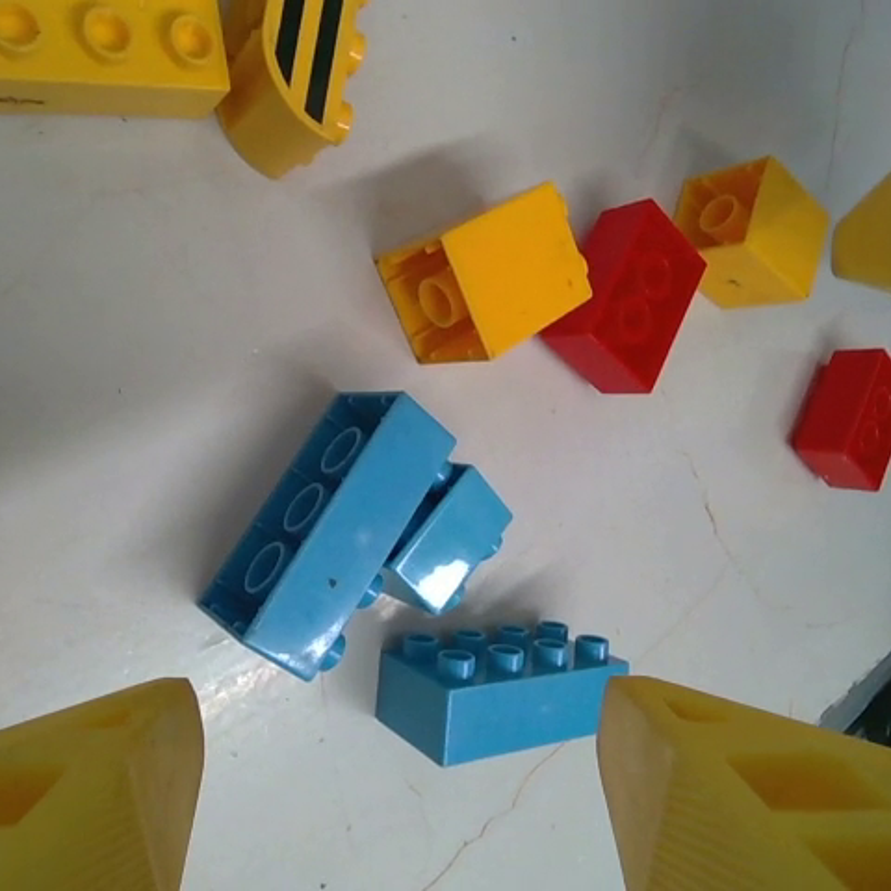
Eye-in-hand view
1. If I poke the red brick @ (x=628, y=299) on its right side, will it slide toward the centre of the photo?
yes
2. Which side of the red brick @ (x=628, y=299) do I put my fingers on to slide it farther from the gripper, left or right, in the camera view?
left
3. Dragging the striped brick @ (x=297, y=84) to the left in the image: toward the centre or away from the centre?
away from the centre
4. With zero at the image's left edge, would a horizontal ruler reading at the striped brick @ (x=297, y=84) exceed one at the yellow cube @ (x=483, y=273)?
no
